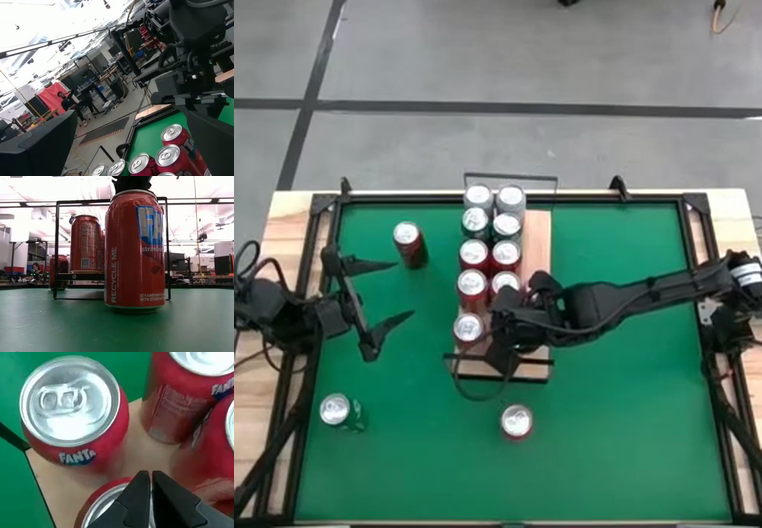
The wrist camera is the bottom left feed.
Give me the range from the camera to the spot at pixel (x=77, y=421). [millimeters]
126 millimeters.

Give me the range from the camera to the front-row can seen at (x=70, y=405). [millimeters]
129 millimeters.

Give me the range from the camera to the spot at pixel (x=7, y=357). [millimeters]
333 millimeters.

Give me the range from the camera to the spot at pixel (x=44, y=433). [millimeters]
124 millimeters.

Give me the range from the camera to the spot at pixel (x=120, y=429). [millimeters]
134 millimeters.

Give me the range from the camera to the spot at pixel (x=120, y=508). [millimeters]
69 millimeters.

